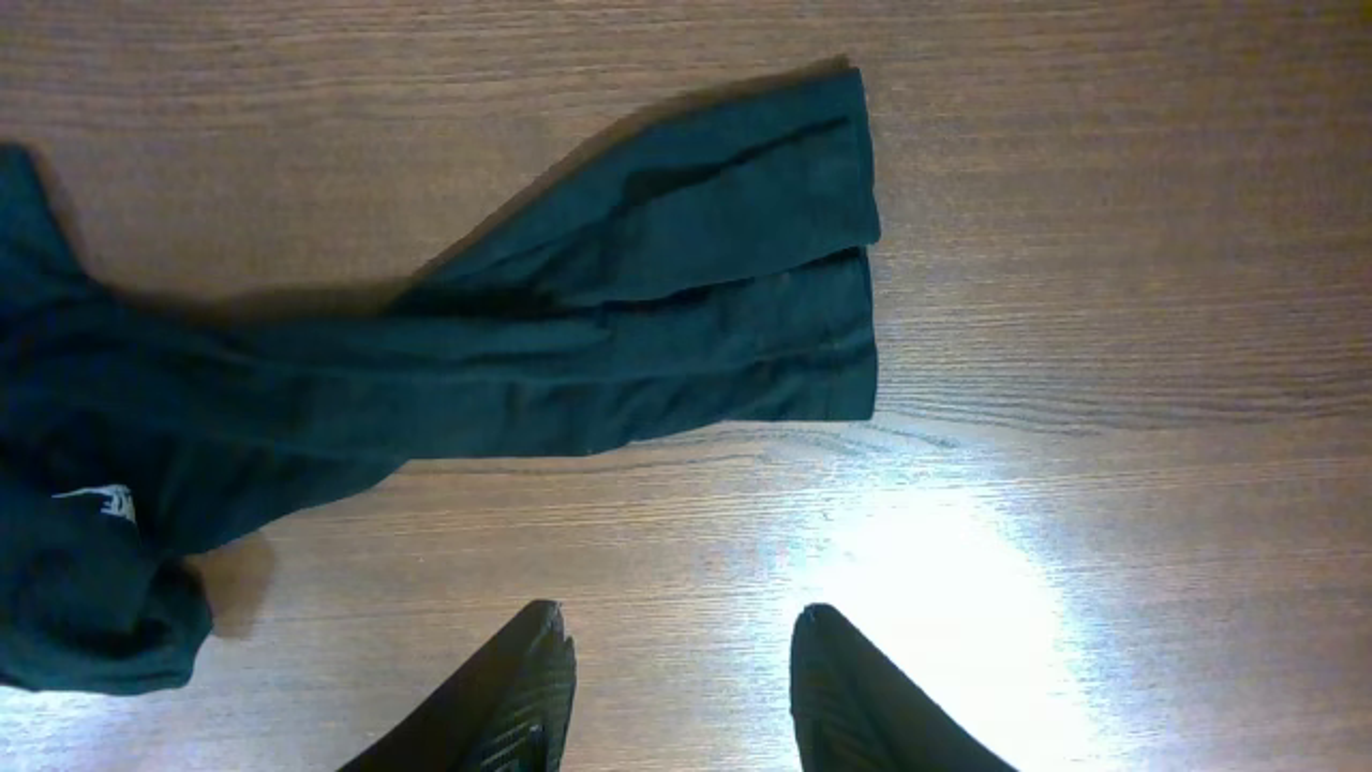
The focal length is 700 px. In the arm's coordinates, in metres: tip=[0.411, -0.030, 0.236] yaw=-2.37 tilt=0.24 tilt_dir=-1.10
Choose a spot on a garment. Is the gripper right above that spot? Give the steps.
Garment: at (654, 312)
Spot straight below the gripper: (646, 361)
Error right in the picture ≈ 0.004 m
Error up in the picture ≈ 0.023 m
Picture right, in the arm's axes = (cos(yaw), sin(yaw)) = (cos(-2.37), sin(-2.37)) = (-0.717, -0.697)
Picture up, in the arm's axes = (-sin(yaw), cos(yaw)) = (0.697, -0.717)
Move = error right · picture right + error up · picture up = 0.004 · (-0.717, -0.697) + 0.023 · (0.697, -0.717) = (0.013, -0.019) m
Goal = tip + move = (0.411, -0.030) + (0.013, -0.019) = (0.424, -0.049) m
Length of the move = √(0.013² + (-0.019)²) = 0.023 m
Lined up (within 0.02 m)? 0.023 ≥ 0.02, so no
